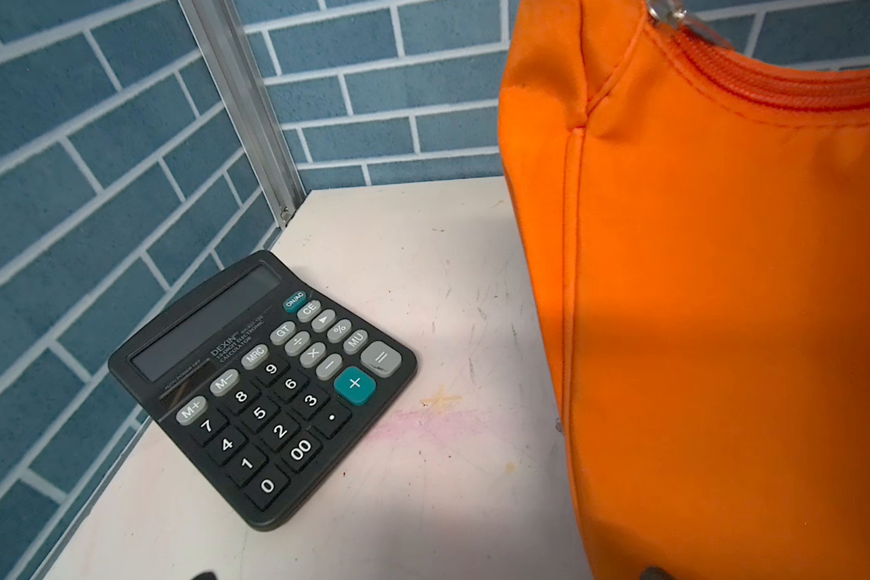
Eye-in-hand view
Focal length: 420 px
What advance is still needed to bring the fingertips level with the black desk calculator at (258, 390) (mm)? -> about 136mm
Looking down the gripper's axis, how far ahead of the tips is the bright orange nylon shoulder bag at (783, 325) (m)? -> about 0.053m
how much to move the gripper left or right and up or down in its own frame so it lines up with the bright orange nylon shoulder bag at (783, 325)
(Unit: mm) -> right: 108mm and up: 33mm
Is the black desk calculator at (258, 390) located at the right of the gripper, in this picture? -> no
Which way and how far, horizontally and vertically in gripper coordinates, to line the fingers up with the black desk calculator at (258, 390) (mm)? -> left: 96mm and down: 44mm
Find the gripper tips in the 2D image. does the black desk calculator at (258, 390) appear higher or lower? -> higher
